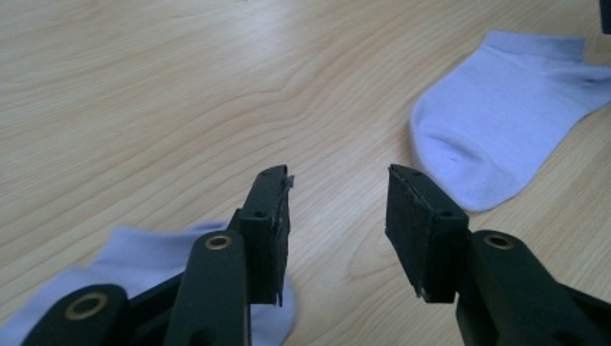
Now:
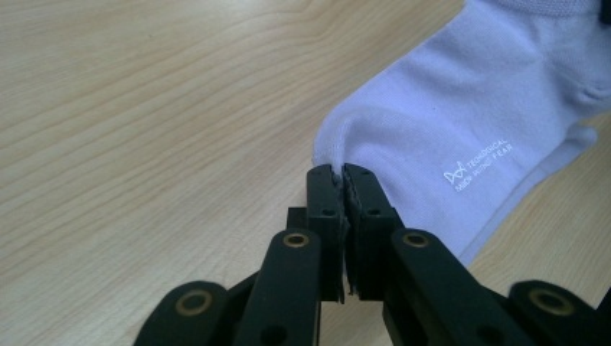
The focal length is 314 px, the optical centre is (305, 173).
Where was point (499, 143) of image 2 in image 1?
hidden
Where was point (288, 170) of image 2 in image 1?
hidden
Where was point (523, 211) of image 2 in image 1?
hidden
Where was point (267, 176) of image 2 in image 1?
hidden
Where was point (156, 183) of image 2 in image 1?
hidden
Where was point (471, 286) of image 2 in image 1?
on the gripper
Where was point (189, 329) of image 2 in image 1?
on the gripper
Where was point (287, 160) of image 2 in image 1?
hidden
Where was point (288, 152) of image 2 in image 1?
hidden
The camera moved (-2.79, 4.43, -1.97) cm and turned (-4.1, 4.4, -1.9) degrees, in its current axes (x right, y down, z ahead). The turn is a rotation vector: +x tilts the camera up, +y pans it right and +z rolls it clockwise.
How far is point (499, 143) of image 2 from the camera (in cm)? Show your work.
Same point in image 1: hidden, so can't triangulate
Depth ≈ 14.3 cm
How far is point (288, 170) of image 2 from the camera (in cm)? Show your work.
Same point in image 1: hidden, so can't triangulate
Depth ≈ 17.0 cm
